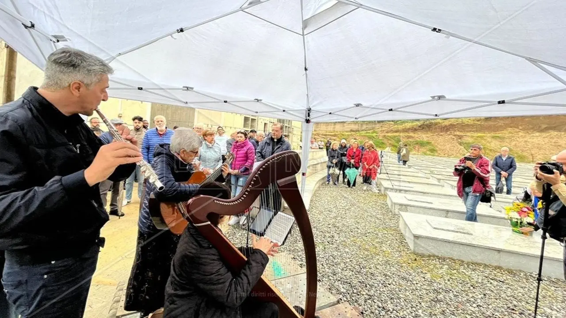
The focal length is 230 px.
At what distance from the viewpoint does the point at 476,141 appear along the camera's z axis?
3344 centimetres

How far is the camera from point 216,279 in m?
1.12

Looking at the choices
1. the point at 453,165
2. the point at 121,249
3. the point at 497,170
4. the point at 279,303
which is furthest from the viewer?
the point at 453,165

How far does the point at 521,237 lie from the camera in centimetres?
391

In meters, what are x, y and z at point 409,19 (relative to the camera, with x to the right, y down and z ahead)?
(1.24, -1.37, 2.26)

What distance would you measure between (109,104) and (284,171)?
10468 mm

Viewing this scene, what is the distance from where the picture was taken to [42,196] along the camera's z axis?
0.75 meters

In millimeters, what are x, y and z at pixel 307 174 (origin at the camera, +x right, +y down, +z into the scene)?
(1077, 677, 9961)

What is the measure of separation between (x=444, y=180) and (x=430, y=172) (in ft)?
10.9

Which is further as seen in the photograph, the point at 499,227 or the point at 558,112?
the point at 499,227

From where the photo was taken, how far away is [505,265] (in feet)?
11.3

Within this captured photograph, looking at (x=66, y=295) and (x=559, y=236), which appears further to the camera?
(x=559, y=236)

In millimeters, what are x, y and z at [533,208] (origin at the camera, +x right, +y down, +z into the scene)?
(4005, 794, 3688)

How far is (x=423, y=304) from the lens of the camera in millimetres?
2514

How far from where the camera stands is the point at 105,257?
8.92 ft

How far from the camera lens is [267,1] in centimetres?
277

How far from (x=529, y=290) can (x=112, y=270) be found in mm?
5001

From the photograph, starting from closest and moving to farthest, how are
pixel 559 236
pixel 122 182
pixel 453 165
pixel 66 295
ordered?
pixel 66 295 → pixel 559 236 → pixel 122 182 → pixel 453 165

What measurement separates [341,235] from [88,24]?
4597 mm

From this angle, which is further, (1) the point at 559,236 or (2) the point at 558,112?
(2) the point at 558,112

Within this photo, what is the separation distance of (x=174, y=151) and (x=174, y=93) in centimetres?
334

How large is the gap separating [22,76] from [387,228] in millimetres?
11025

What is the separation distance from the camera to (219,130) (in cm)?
542
